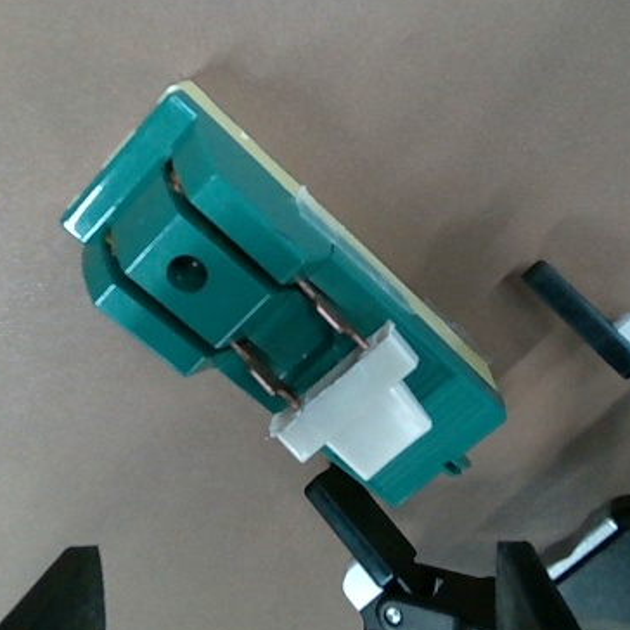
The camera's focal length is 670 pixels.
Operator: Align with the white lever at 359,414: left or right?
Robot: right
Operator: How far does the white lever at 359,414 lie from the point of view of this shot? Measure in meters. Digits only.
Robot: 0.155
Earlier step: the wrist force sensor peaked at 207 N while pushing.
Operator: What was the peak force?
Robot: 207 N
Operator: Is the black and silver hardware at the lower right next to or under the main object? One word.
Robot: Next
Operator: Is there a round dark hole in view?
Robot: Yes, there is one.
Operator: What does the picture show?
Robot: A green and white electrical-looking switch with copper-coloured metal blades lies on a plain brownish surface, with black gripper parts and other black and silver hardware near the edges.
